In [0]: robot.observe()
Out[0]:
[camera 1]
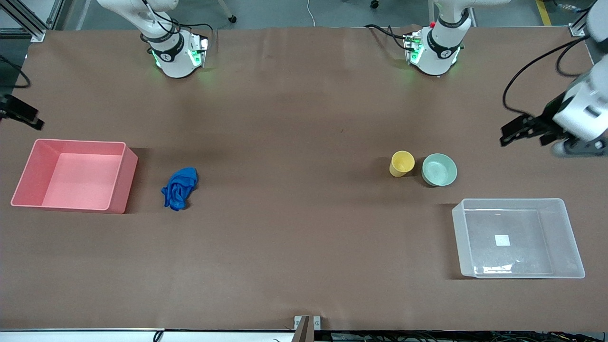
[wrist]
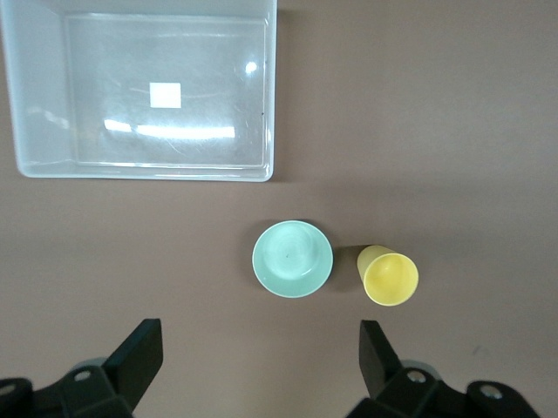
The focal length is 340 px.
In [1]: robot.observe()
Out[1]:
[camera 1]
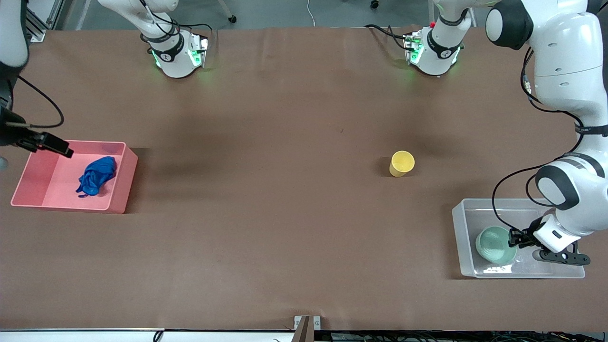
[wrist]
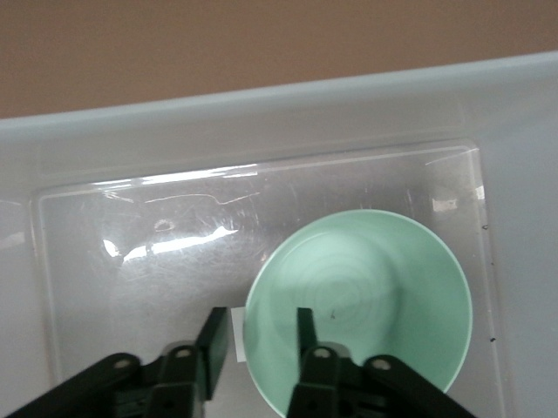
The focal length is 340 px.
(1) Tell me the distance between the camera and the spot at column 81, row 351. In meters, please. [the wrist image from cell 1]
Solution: Approximately 0.221m
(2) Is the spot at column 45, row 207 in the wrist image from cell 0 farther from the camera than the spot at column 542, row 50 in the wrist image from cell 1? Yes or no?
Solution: Yes
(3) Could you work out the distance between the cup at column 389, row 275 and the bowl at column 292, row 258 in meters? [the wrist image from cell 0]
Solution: Approximately 0.155m
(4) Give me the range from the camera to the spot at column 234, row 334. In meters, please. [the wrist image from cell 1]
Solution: Approximately 0.223m
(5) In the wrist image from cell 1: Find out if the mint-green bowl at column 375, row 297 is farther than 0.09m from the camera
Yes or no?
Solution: Yes
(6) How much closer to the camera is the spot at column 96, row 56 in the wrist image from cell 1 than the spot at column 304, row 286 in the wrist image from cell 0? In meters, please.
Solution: 0.306m
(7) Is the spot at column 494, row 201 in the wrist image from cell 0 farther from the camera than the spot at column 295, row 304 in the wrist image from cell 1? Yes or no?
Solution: Yes
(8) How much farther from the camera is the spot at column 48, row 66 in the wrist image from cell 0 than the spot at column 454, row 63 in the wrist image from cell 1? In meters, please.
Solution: 0.234m
